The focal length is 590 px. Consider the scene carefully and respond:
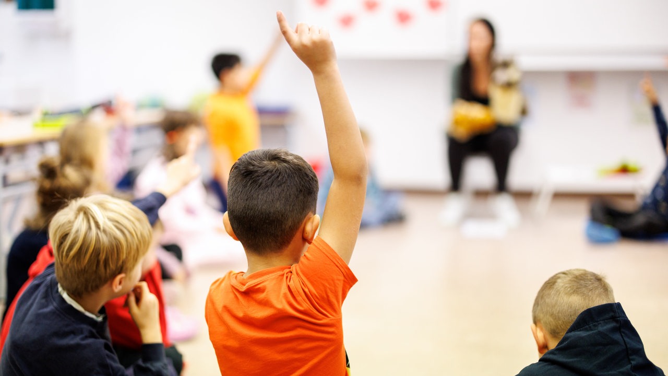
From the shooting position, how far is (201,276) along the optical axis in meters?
2.92

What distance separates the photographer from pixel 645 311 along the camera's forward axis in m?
2.32

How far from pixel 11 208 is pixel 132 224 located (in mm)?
3645

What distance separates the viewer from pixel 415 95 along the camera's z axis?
4.90 metres

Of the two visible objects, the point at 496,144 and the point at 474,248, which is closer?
the point at 474,248

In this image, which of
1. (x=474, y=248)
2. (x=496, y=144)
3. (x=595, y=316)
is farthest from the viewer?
(x=496, y=144)

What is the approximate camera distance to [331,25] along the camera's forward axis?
475 cm

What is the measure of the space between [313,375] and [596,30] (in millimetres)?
4336

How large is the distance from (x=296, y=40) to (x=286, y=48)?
14.8ft

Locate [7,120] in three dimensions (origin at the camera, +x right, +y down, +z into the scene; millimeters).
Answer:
(-2018, -414, 3646)

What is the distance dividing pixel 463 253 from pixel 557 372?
2312 mm

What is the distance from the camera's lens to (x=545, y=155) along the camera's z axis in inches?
187

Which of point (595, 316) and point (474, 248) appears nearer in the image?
point (595, 316)

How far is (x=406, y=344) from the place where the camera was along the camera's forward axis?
2.07 metres

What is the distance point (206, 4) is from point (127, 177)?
7.33 ft

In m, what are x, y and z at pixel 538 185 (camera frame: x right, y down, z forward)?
(1.67, -0.02, 4.82)

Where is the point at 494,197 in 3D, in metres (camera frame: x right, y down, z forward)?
(1.29, 0.07, 4.74)

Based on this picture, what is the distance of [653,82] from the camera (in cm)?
454

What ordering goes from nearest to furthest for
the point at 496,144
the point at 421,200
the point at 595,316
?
the point at 595,316, the point at 496,144, the point at 421,200

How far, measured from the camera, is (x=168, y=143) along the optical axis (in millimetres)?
3066

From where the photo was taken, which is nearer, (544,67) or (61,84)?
(544,67)

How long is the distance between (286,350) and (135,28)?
5064 mm

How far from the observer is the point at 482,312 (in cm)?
237
